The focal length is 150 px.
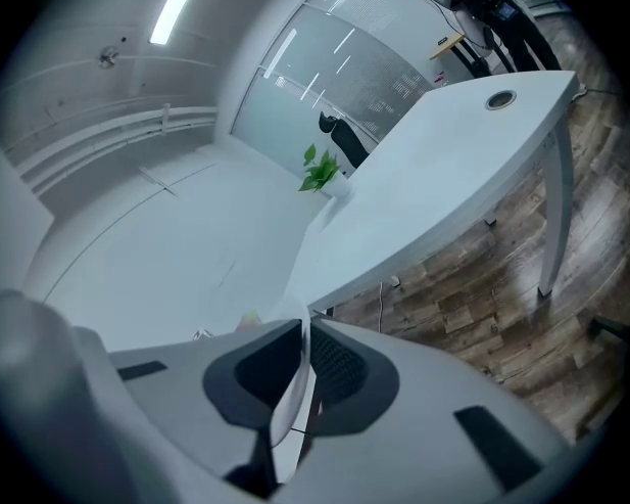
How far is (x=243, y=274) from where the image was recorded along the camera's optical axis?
1.216m

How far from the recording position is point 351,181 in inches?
24.78

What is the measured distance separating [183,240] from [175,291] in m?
0.445

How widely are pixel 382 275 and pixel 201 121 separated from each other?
2857 millimetres

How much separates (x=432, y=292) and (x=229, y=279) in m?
1.418

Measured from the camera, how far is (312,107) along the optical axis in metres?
1.553

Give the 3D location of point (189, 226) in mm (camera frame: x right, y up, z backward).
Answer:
(-1126, 221, -1139)

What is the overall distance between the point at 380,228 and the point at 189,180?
80.70 inches

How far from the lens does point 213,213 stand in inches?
53.28

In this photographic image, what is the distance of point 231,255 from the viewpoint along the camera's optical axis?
4.076ft

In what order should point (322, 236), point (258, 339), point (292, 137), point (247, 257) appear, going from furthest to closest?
point (292, 137) > point (247, 257) > point (322, 236) > point (258, 339)

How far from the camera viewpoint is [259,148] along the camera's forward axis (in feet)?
6.662

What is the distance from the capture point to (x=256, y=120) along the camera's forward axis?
1715mm

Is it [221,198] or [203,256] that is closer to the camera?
[203,256]

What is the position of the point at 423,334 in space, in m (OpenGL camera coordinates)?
(0.597, -0.459, -0.703)

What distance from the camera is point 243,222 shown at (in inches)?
58.81

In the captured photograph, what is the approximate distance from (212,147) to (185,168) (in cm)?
79.5

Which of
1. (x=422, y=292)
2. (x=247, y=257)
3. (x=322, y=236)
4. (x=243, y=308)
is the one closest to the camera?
(x=322, y=236)

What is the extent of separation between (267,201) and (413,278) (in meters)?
1.757

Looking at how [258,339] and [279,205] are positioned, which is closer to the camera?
[258,339]

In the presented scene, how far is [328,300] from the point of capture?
1.099 ft

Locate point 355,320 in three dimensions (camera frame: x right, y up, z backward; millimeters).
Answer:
(340, -569, -1212)

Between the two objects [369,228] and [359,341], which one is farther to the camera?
[369,228]
